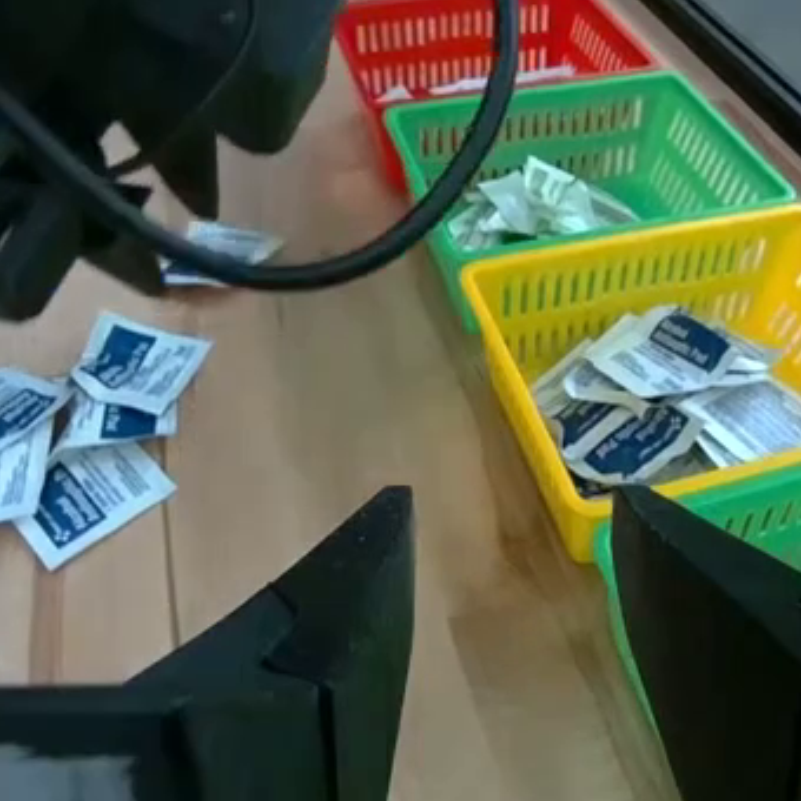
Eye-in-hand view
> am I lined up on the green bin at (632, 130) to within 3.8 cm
No.
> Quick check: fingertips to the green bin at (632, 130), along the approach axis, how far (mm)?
About 322 mm, forward only.
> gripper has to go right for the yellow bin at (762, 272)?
Yes.
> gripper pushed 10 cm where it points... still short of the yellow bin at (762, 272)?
Yes.
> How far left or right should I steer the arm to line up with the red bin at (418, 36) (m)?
Maybe 0.034 m to the left.
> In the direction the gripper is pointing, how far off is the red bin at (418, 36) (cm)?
39.2 cm in the pointing direction.
